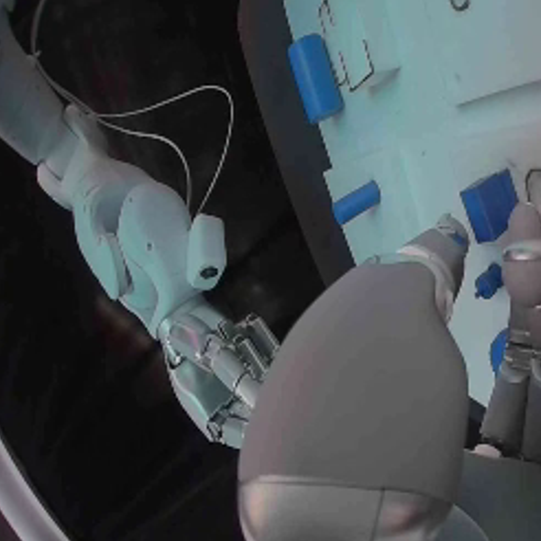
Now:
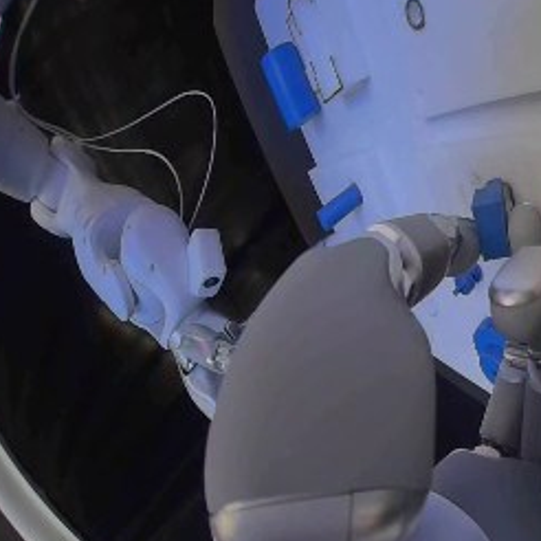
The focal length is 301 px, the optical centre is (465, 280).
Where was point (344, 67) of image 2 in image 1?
[377, 51]
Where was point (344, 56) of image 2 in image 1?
[378, 40]
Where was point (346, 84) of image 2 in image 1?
[377, 70]
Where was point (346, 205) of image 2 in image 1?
[362, 202]
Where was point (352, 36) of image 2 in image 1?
[387, 23]
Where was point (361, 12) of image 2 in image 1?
out of view
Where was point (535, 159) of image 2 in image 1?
out of view
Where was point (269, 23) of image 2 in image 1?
[297, 19]
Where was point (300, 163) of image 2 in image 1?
[313, 168]
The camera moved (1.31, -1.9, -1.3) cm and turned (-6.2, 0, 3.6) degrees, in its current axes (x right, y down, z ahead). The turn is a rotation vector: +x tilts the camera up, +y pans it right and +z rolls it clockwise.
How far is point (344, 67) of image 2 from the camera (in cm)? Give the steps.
Same point in image 1: (377, 51)
Lens distortion: too large to triangulate
Estimated depth ≈ 15.7 cm
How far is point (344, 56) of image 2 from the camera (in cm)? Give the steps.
Same point in image 1: (378, 40)
Lens distortion: too large to triangulate
Estimated depth ≈ 15.5 cm
